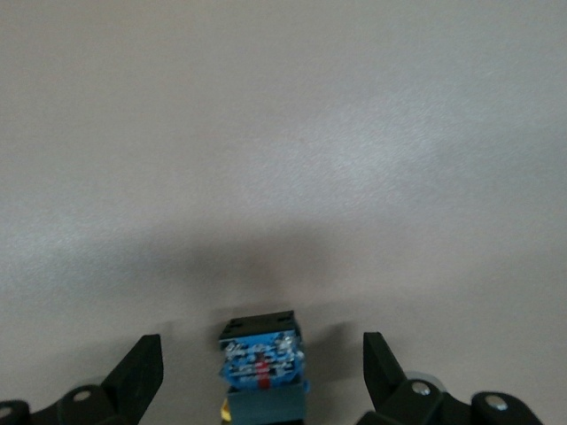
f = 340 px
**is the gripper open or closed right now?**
it's open, with a wide gap between the two black fingers.

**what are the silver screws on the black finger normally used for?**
fastening parts together

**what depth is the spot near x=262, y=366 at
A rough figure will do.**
14cm

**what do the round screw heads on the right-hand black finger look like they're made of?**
they look like they're made of shiny metal.

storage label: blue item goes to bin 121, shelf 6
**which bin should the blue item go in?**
it should go in bin 121.

